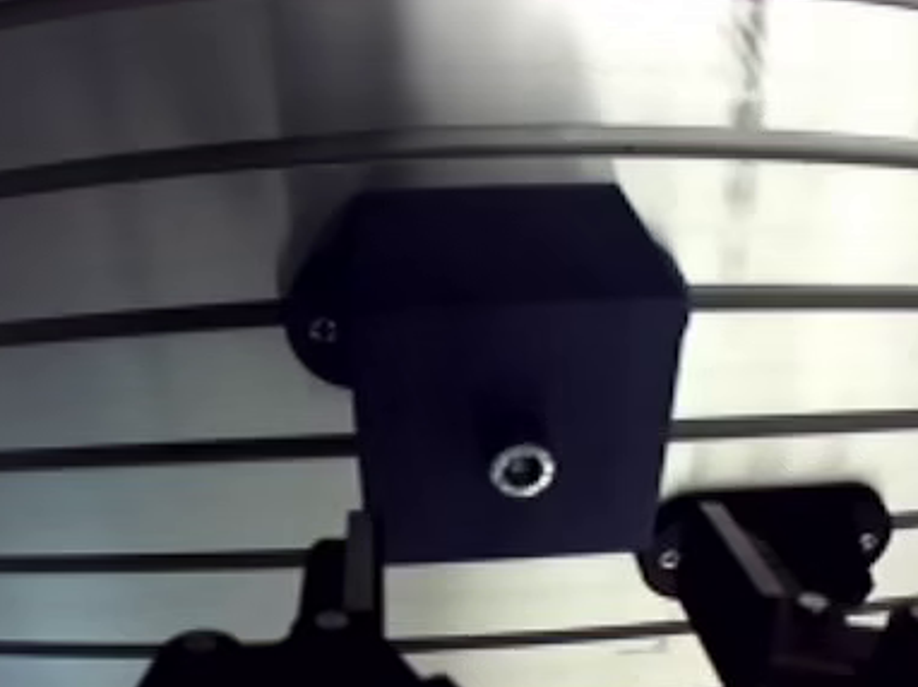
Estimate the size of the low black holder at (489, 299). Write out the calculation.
Real span ≈ 9.6 cm
Edge pixels: (481, 187), (493, 555)
Span in pixels = √((493 - 481)² + (555 - 187)²) = 368 px
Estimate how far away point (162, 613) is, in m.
0.35
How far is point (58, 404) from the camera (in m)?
0.29
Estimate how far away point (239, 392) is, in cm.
28.9
